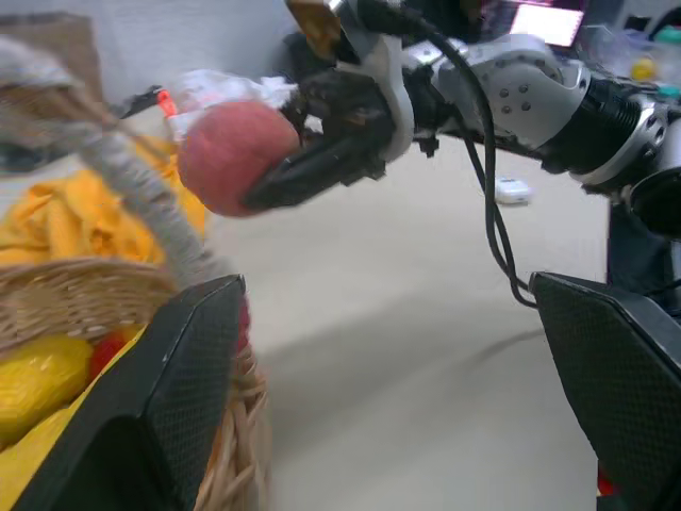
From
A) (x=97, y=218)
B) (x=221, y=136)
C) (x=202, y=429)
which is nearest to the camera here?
(x=202, y=429)

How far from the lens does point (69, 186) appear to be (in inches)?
18.75

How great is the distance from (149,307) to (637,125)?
334mm

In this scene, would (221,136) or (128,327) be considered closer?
(221,136)

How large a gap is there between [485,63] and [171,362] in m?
0.25

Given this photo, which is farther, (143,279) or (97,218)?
(97,218)

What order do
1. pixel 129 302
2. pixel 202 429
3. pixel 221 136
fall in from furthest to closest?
1. pixel 129 302
2. pixel 221 136
3. pixel 202 429

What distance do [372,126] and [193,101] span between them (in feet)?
1.88

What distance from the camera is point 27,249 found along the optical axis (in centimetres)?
41.7

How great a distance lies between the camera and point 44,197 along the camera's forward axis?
487 millimetres

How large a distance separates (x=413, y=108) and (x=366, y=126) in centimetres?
4.7

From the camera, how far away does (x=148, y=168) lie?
0.18 meters

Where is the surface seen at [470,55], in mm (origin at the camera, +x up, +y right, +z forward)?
(124, 80, 256)

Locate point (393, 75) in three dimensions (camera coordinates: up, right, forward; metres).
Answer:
(0.096, 0.028, 0.220)

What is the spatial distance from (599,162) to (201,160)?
25.3 centimetres

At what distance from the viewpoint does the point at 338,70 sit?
0.24 metres

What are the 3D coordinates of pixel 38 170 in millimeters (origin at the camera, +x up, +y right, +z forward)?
(111, -390, 537)

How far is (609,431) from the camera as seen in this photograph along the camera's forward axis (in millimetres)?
72

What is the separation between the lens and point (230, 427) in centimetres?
18.0

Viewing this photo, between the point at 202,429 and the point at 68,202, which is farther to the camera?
the point at 68,202

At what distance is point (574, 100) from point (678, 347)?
0.24 meters

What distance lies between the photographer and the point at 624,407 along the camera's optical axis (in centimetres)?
6.8

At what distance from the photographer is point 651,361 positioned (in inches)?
2.46
